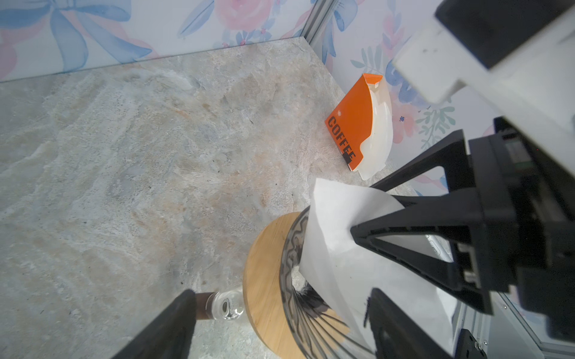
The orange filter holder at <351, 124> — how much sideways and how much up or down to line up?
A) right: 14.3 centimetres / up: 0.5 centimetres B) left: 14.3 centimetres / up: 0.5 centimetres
A) right: 14.3 centimetres / up: 0.5 centimetres
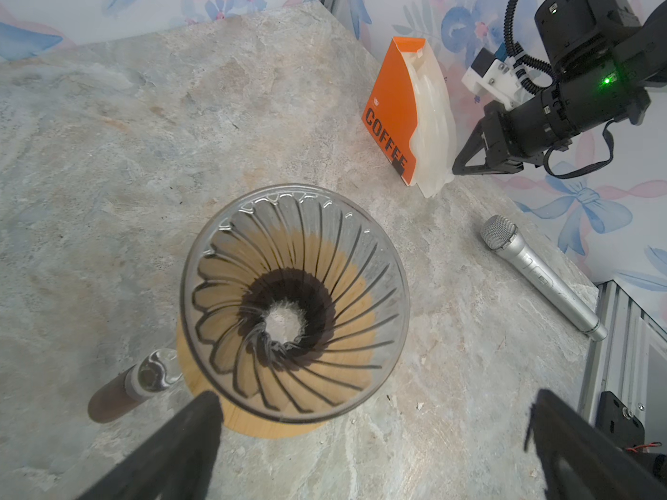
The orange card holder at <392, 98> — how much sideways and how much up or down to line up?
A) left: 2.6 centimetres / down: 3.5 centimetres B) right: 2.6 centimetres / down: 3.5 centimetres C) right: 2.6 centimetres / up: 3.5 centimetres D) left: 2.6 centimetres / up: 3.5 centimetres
C) right: 2.6 centimetres / up: 3.5 centimetres
